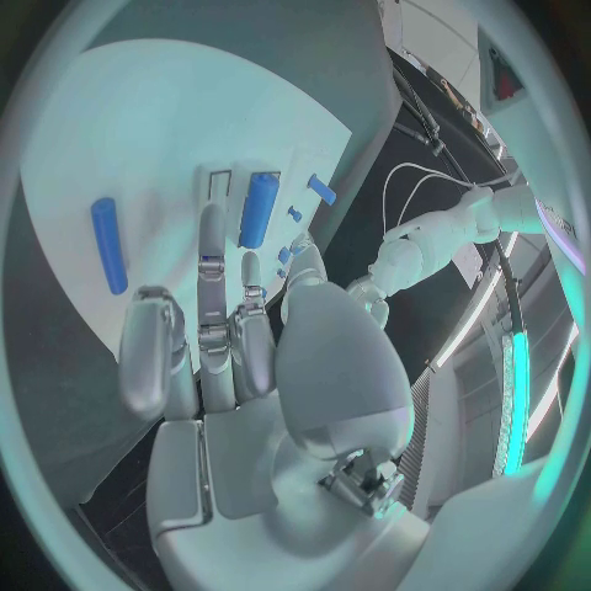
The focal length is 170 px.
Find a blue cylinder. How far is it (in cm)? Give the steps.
Location: (256, 209)
Opposite edges: (244, 206), (271, 212)
Span in pixels = √((271 − 244)² + (212 − 206)²) = 28 px
True span ≈ 2.4 cm
Depth = focal length × true span ÷ span in pixels = 170 × 2.4 ÷ 28 = 14.6 cm
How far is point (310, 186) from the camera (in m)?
0.222
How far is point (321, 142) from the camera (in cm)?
18.9
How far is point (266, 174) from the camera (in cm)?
12.7
